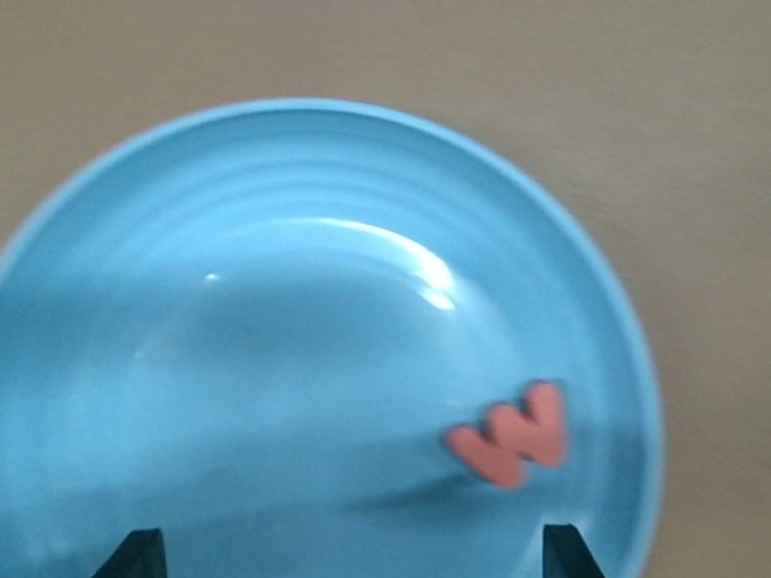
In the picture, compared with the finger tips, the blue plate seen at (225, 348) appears higher.
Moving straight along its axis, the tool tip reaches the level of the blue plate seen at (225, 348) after 0.032 meters.
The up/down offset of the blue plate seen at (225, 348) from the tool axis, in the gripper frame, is 0.043 meters up.
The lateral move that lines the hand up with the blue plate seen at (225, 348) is 0.040 meters left.
